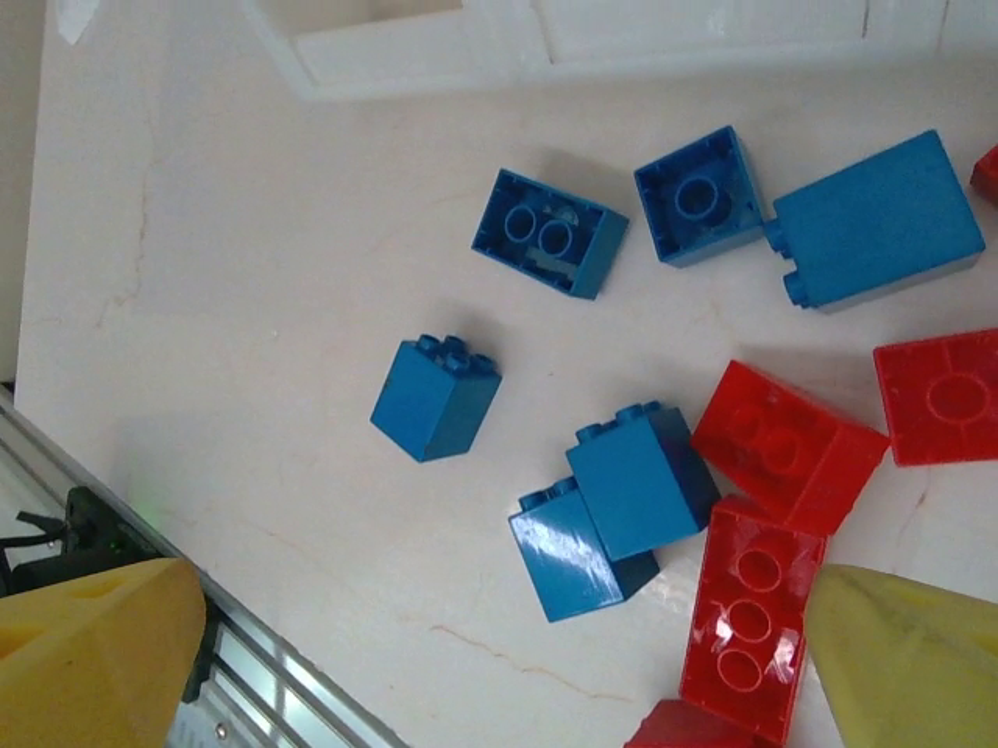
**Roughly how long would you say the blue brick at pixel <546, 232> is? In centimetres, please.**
roughly 5.1cm

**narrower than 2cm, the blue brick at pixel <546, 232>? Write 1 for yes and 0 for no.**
0

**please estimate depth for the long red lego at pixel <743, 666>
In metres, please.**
roughly 0.183m

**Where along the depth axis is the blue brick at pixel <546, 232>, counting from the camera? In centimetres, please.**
roughly 21.6cm

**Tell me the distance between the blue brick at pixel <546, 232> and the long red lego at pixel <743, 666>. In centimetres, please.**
roughly 15.2cm

